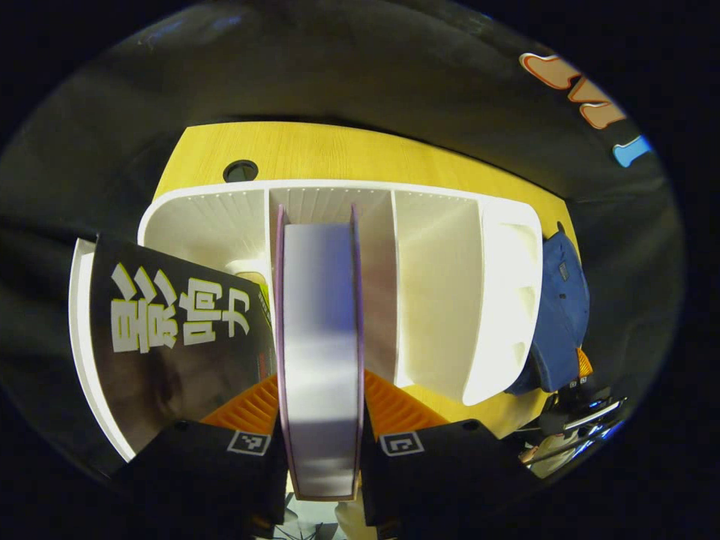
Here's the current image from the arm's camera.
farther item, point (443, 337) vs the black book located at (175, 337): Point (443, 337)
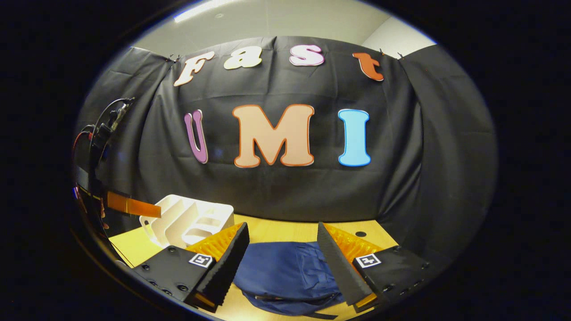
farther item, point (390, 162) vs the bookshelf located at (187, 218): Point (390, 162)
